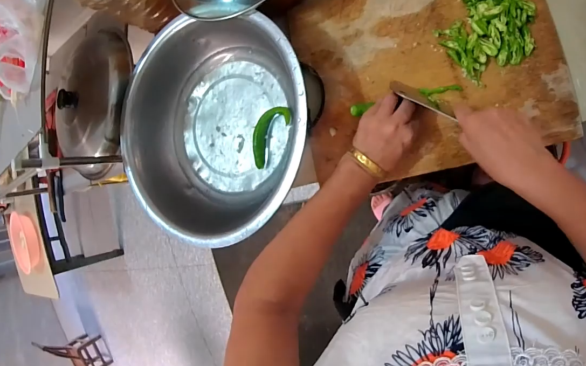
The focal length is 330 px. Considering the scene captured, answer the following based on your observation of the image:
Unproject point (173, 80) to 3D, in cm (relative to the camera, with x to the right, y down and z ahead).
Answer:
(-21.6, -17.2, 53.4)

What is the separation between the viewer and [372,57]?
428 mm

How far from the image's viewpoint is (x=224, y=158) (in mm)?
542

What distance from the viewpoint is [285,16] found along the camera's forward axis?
1.540ft

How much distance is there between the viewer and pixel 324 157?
469 mm

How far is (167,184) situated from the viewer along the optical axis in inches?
21.23

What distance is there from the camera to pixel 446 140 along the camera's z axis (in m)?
0.404

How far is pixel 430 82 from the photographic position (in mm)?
403

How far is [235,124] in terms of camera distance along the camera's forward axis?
0.531 metres

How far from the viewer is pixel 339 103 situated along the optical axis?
1.491ft

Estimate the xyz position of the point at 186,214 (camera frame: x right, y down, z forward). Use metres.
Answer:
(-0.179, 0.053, 0.530)

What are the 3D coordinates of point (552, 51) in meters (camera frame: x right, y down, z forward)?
(0.349, -0.183, 0.324)
